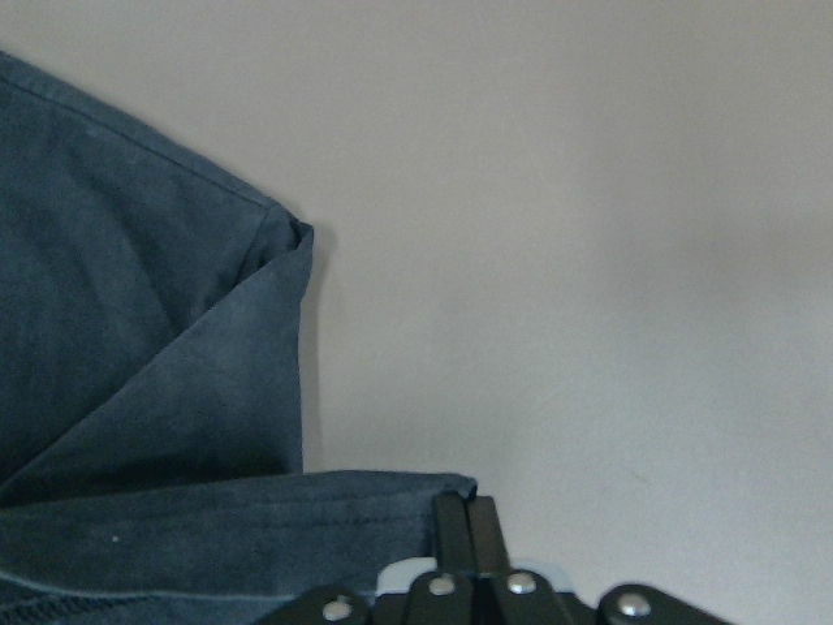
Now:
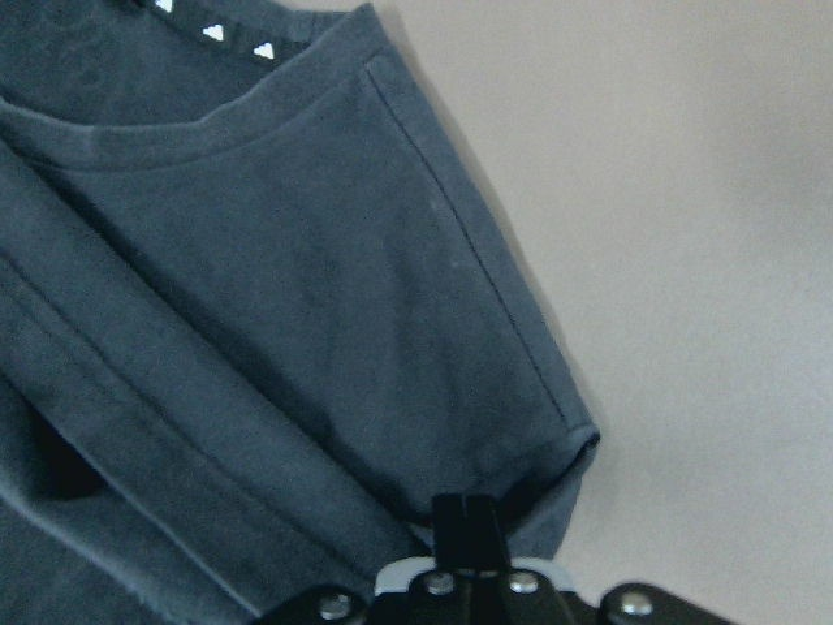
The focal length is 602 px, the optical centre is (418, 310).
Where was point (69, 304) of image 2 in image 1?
out of view
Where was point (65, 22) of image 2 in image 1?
out of view
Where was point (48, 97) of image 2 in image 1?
out of view
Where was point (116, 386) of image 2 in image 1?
out of view
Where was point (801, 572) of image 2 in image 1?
hidden
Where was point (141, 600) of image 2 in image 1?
out of view
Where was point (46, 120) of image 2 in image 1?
out of view
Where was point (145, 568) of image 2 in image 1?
out of view
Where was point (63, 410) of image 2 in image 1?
out of view
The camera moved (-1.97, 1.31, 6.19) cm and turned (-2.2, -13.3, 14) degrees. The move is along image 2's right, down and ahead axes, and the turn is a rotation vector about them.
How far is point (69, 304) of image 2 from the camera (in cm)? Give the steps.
Match in image 1: out of view, so can't triangulate
Depth ≈ 17.4 cm
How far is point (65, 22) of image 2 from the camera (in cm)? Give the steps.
Match in image 1: out of view, so can't triangulate
Depth ≈ 22.0 cm
